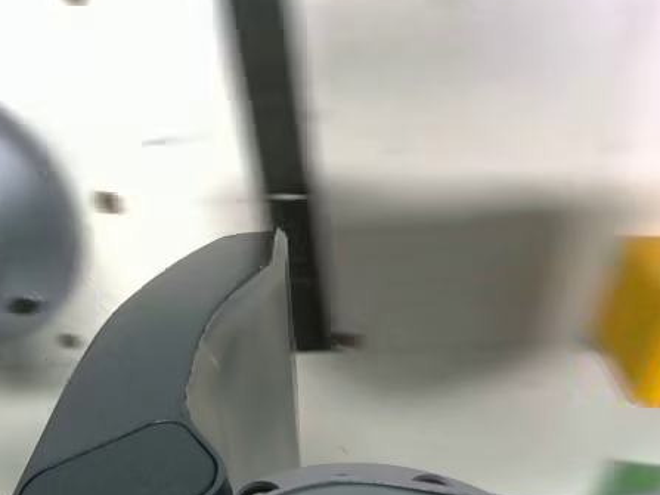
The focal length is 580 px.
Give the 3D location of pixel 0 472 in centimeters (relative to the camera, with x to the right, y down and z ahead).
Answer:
(-16.8, 11.5, 27.2)

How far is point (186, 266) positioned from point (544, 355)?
0.552 feet

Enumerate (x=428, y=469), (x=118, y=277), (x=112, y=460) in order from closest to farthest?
(x=112, y=460), (x=118, y=277), (x=428, y=469)

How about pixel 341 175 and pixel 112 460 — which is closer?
pixel 112 460

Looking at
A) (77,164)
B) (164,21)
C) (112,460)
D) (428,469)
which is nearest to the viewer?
(112,460)

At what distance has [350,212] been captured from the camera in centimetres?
19.6

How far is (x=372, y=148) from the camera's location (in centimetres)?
18.5

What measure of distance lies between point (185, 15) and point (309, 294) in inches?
4.02

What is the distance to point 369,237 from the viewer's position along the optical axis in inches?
7.93

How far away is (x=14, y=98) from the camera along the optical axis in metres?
0.176

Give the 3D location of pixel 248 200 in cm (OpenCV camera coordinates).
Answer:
(-2.8, -1.6, 19.4)

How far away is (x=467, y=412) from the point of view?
0.801 feet

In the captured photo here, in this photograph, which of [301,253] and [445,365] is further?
[445,365]

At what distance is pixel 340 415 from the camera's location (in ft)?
0.807

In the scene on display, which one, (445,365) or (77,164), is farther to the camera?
(445,365)

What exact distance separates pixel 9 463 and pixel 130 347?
9.60 inches

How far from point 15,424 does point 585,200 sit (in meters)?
0.257

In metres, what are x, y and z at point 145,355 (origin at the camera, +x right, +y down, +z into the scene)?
(-0.028, 0.016, 0.083)

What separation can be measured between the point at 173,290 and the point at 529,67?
12.7cm

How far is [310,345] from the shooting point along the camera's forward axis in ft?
0.742

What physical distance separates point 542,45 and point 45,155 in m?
0.153

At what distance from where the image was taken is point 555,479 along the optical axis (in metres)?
0.265

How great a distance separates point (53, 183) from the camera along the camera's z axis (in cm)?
18.1
